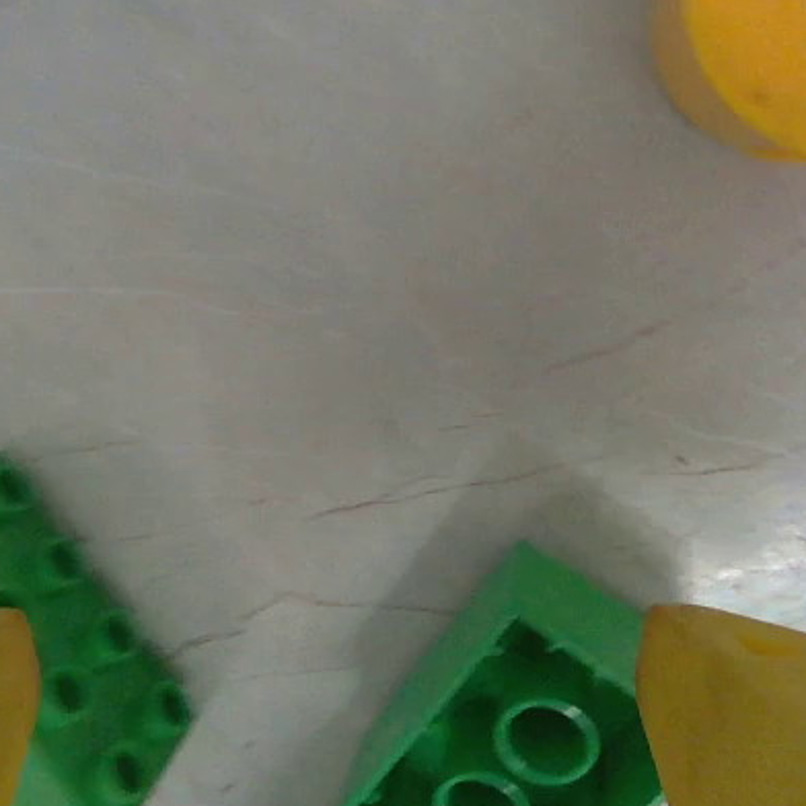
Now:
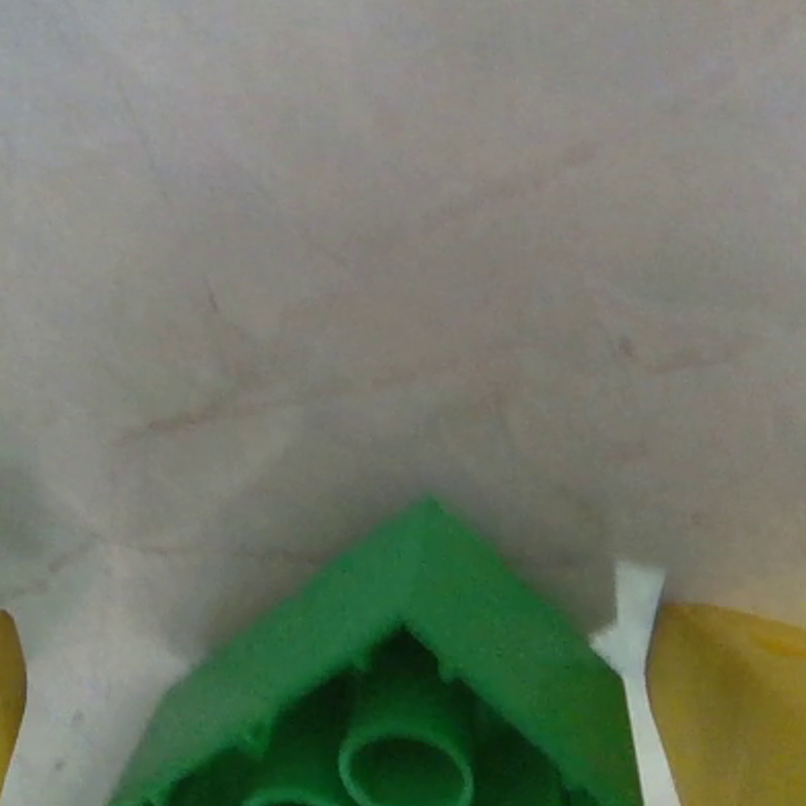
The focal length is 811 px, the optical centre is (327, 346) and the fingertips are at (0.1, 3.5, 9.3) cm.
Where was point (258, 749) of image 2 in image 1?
[439, 734]
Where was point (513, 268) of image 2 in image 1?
[602, 402]
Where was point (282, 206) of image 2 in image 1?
[444, 357]
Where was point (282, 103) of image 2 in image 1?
[448, 292]
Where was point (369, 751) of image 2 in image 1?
[517, 723]
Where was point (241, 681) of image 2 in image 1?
[417, 691]
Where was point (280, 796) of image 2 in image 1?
[460, 779]
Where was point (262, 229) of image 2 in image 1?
[429, 372]
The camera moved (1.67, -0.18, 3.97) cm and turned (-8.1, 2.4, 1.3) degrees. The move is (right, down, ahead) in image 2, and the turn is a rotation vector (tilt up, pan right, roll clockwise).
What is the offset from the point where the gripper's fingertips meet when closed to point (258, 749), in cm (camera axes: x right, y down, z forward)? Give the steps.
Match in image 1: (439, 734)
Lens distortion: small
Corrected for the turn = (439, 734) rotated by (8.1, -2.4, -1.3) degrees = (406, 598)
Shift in y = 598 - 749 = -151 px
Pixels from centre = 598 - 346 = 252 px
Depth = (focal length * move down - pixels from centre * move ahead) / shift = (811 * (-0.18) - 252 * 3.97) / (-151) = (-145.98 - 1000.44) / (-151) = -1146.42 / (-151) = 7.6 cm
Right of the camera = (x - centre x) * depth / focal length = (258 - 327) * 7.6 / 811 = -0.6 cm
Down from the camera = (y - centre y) * depth / focal length = (749 - 346) * 7.6 / 811 = 3.8 cm
From the fingertips = (right, down, depth) - fingertips = (-0.6, 3.8, 7.6) - (0.1, 3.5, 9.3) = (-0.7, 0.3, -1.7) cm
Between the fingers? yes
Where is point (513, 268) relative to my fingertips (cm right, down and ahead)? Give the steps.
Match in image 1: (602, 402)
Lens distortion: small
Corrected for the turn = (602, 402) rotated by (8.1, -2.4, -1.3) degrees = (565, 281)
Shift in x = 565 - 513 = 52 px
Pixels from centre = 565 - 327 = 238 px
Depth = (focal length * move right - pixels from centre * move ahead) / shift = (811 * 1.67 - 238 * 3.97) / 52 = (1354.37 - 944.86) / 52 = 409.51 / 52 = 7.9 cm
Right of the camera = (x - centre x) * depth / focal length = (513 - 327) * 7.9 / 811 = 1.8 cm
Down from the camera = (y - centre y) * depth / focal length = (268 - 346) * 7.9 / 811 = -0.8 cm
From the fingertips = (right, down, depth) - fingertips = (1.8, -0.8, 7.9) - (0.1, 3.5, 9.3) = (1.7, -4.3, -1.4) cm
Between the fingers? no
